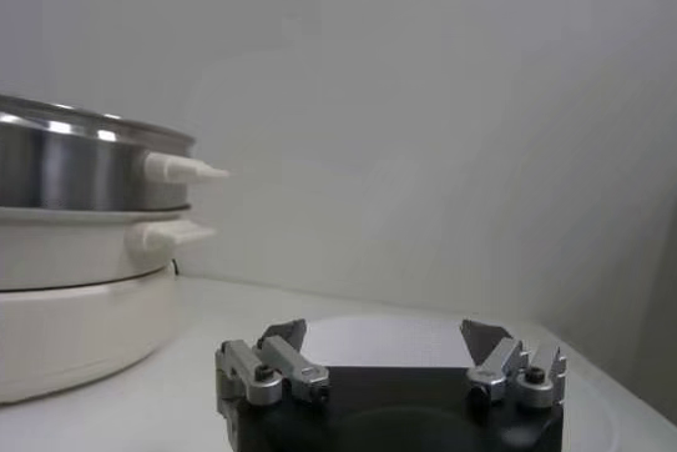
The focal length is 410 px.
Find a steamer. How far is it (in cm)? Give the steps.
Position in the image: (64, 267)
Edges: (95, 113), (95, 380)
Span in pixels = 380 - 113 = 267 px
True span ≈ 21.8 cm
Depth = focal length * true span / span in pixels = 410 * 21.8 / 267 = 33.5 cm
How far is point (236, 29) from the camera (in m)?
0.673
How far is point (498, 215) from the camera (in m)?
0.727
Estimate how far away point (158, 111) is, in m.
0.693
